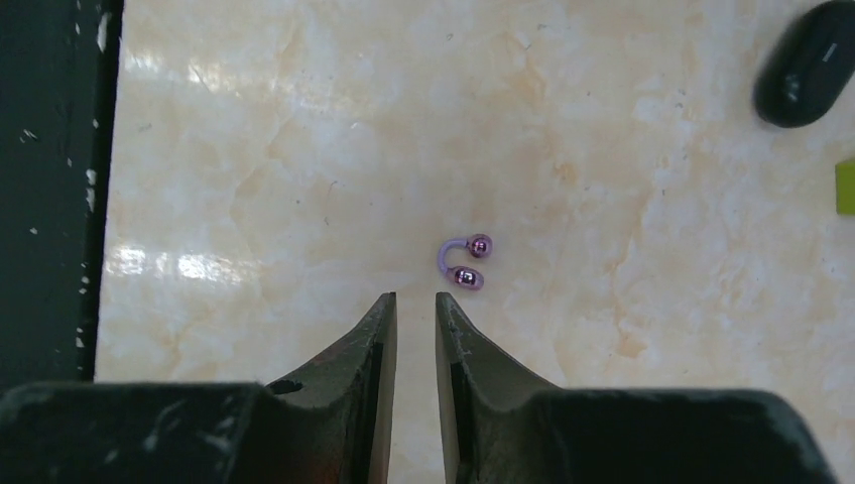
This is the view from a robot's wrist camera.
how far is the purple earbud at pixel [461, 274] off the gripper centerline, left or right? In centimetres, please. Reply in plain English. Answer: The left/right displacement of the purple earbud at pixel [461, 274] relative to the tool tip is 2 cm right.
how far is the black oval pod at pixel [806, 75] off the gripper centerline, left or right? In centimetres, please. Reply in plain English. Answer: The left/right displacement of the black oval pod at pixel [806, 75] relative to the tool tip is 20 cm right.
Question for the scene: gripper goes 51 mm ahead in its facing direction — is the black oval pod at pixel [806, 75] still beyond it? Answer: Yes
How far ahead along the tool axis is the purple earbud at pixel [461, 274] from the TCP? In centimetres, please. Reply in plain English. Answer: The axial distance from the jaws to the purple earbud at pixel [461, 274] is 5 cm.
